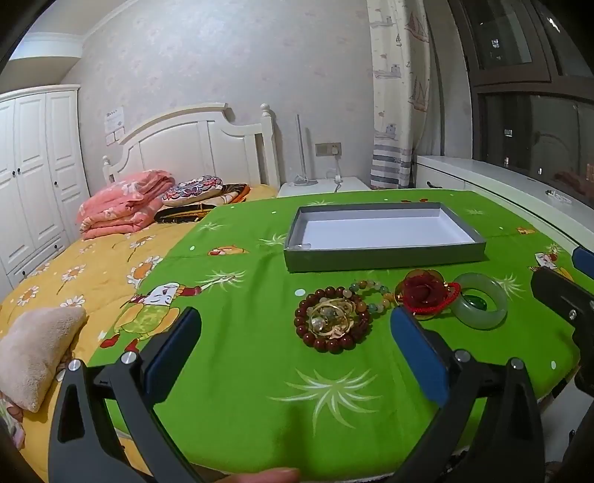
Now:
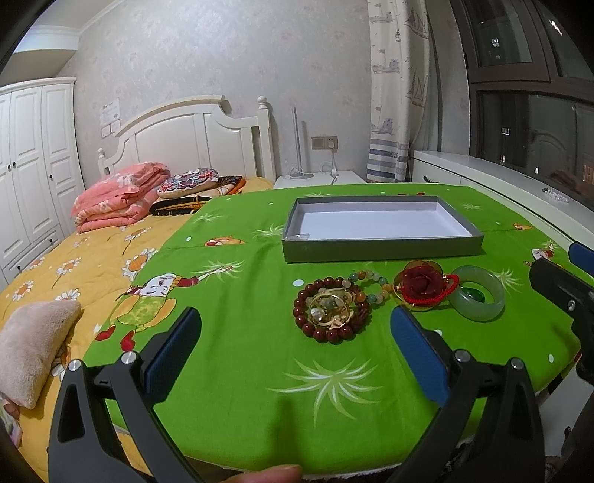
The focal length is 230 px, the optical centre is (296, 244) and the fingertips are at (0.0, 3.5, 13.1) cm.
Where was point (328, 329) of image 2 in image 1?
[328, 339]
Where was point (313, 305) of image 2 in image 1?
[313, 315]
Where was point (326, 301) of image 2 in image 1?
[327, 311]
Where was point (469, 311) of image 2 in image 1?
[471, 319]
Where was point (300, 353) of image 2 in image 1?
[301, 363]
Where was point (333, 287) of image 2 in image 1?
[334, 297]
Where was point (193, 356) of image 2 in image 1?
[195, 359]
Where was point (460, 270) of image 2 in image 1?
[462, 277]
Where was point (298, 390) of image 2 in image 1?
[298, 399]
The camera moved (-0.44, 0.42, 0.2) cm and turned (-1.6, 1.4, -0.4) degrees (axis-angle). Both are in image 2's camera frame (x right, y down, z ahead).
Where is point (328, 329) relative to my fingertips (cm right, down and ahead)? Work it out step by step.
Same point in image 1: (328, 339)
Lens distortion: small
Corrected for the turn = (328, 339) rotated by (1.6, -1.4, 0.4) degrees = (321, 331)
Disparity in x = 321 − 328 = -7 px, too small to triangulate
Depth by eye ≈ 19.0 cm
Right of the camera ≈ 2.8 cm
Down from the camera ≈ 7.5 cm
Offset = (right, down, depth) − fingertips = (2.8, 7.5, 19.0) − (0.0, 3.5, 13.1) = (2.8, 4.0, 5.9) cm
Would closing now pinch that exact spot? no
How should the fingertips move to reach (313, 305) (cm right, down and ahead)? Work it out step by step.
Same point in image 1: (313, 315)
Lens distortion: small
Corrected for the turn = (313, 315) rotated by (1.6, -1.4, 0.4) degrees = (307, 308)
Disparity in x = 307 − 313 = -6 px, too small to triangulate
Depth by eye ≈ 21.2 cm
Right of the camera ≈ 1.6 cm
Down from the camera ≈ 5.8 cm
Offset = (right, down, depth) − fingertips = (1.6, 5.8, 21.2) − (0.0, 3.5, 13.1) = (1.6, 2.3, 8.1) cm
Would closing now pinch that exact spot? no
